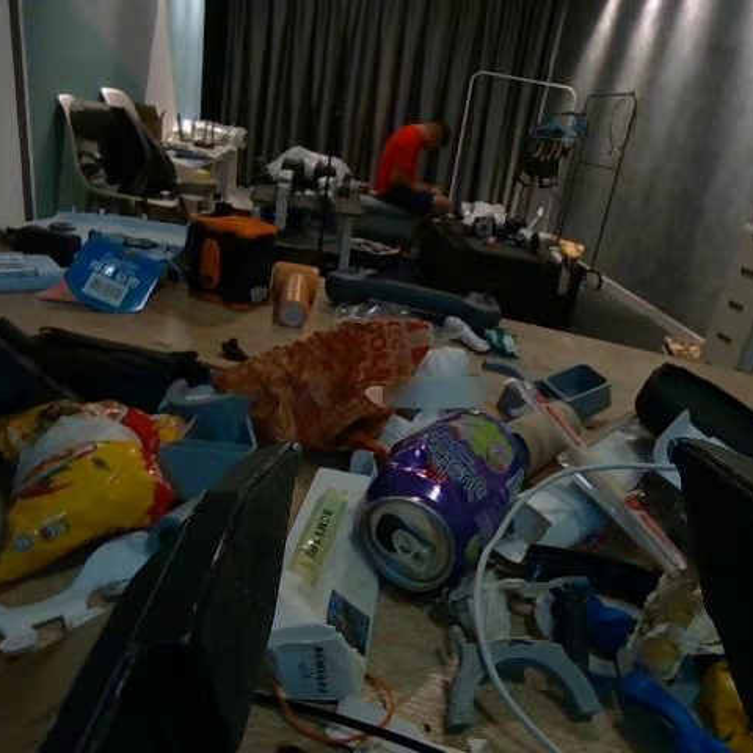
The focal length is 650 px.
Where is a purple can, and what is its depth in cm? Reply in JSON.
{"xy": [444, 490], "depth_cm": 32.2}
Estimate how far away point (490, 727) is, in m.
0.262
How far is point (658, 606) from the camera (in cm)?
28.0
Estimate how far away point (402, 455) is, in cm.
32.8
